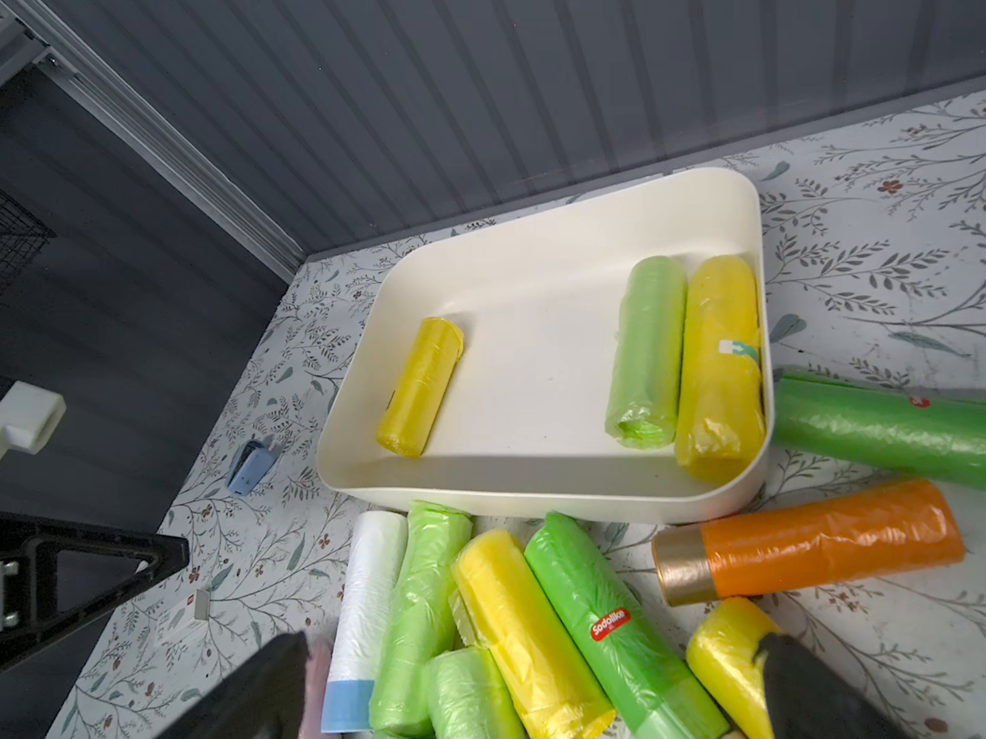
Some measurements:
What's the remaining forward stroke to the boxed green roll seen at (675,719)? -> Approx. 3 in
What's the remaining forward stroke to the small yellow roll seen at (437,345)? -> Approx. 14 in
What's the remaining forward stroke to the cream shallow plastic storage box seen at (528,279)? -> Approx. 17 in
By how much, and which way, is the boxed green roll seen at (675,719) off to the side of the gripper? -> 3 in to the right
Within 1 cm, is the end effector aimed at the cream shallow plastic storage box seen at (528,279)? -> Nope
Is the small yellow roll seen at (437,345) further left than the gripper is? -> Yep
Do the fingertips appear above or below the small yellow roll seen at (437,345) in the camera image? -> Below
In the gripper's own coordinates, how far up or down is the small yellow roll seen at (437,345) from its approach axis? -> 3 in down
